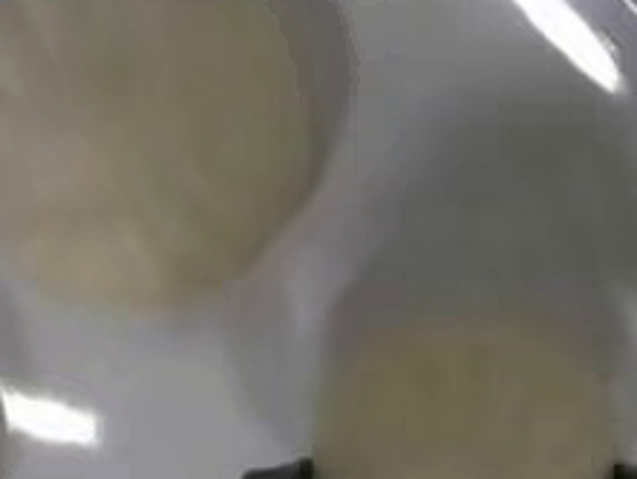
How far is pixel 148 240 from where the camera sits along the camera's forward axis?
222 millimetres

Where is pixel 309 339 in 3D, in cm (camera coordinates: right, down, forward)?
(-0.1, 2.5, 23.7)

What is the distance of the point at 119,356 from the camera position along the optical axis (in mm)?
236

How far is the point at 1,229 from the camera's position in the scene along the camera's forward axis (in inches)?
8.84

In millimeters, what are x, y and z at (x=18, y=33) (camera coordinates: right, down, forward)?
(-66, -46, 219)

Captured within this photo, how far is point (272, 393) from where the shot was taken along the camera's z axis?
238 millimetres

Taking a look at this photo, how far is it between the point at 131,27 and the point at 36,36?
21 millimetres

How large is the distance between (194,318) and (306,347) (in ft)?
0.093

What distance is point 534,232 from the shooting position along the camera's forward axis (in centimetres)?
23.4

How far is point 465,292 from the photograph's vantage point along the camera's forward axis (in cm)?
23.6

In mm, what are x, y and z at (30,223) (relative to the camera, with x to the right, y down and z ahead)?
(-65, -3, 223)

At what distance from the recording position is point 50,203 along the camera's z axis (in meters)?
0.221

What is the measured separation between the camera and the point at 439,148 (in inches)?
9.13

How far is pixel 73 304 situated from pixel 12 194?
0.030m

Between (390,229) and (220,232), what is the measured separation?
42 millimetres

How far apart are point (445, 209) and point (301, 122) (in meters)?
0.042

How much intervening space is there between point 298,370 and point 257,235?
0.120 ft

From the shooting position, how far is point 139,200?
8.65 inches
